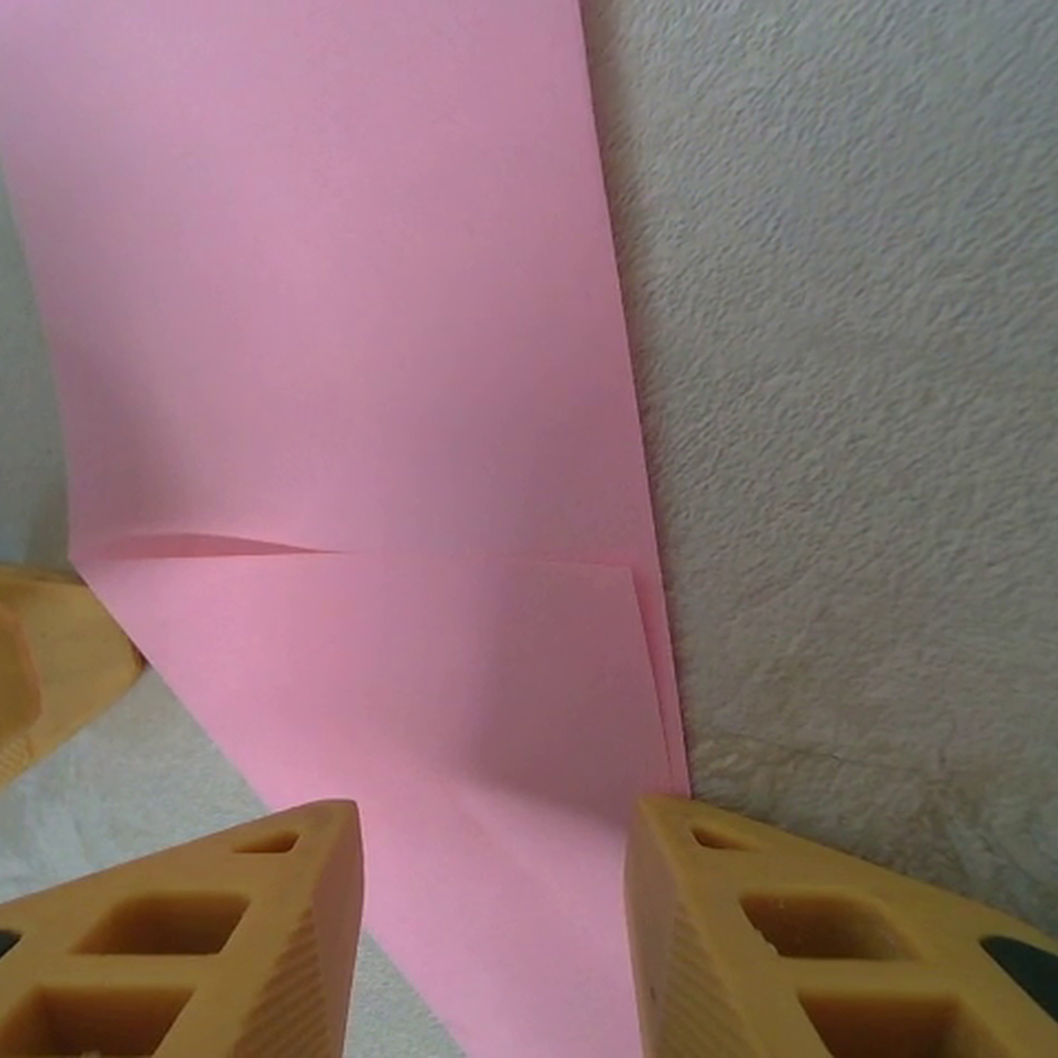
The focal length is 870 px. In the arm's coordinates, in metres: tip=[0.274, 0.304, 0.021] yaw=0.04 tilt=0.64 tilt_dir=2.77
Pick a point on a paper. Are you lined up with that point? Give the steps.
Paper: pixel (314, 225)
Going straight down, the gripper lands at: (536, 805)
Gap right in the picture ≈ -0.029 m
Gap up in the picture ≈ 0.065 m
Picture right, in the arm's axes = (cos(yaw), sin(yaw)) = (cos(0.04), sin(0.04)) = (0.999, 0.040)
Picture up, in the arm's axes = (-sin(yaw), cos(yaw)) = (-0.040, 0.999)
Move = gap right × picture right + gap up × picture up = -0.029 × (0.999, 0.040) + 0.065 × (-0.040, 0.999) = (-0.032, 0.064) m
New position = tip + move = (0.274, 0.304) + (-0.032, 0.064) = (0.242, 0.368) m
Distance to move = √((-0.032)² + 0.064²) = 0.072 m
Lined up (within 0.02 m)? 0.072 ≥ 0.02, so no
